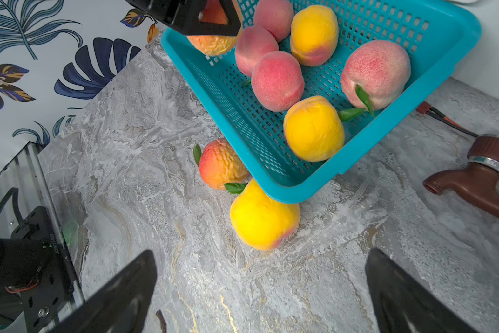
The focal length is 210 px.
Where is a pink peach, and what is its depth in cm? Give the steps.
Position in the image: (277, 81)
Edges: (253, 88), (301, 74)
Span in the image = sqrt((301 - 253)^2 + (88 - 74)^2) = 50 px
True span ≈ 6.9 cm
Distance = focal length * true span / span in the image = 210 * 6.9 / 50 = 29.0 cm
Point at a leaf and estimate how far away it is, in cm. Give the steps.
Position in the image: (360, 92)
Edges: (355, 85), (373, 110)
Span in the image = sqrt((373 - 355)^2 + (110 - 85)^2) = 31 px
True span ≈ 3.6 cm
Distance = focal length * true span / span in the image = 210 * 3.6 / 31 = 24.4 cm
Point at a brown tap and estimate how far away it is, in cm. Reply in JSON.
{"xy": [495, 155], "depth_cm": 21.6}
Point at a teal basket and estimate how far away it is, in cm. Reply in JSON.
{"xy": [381, 11], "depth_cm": 27.1}
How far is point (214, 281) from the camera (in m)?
0.279
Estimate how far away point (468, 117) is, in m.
0.268
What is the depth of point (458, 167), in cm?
25.1
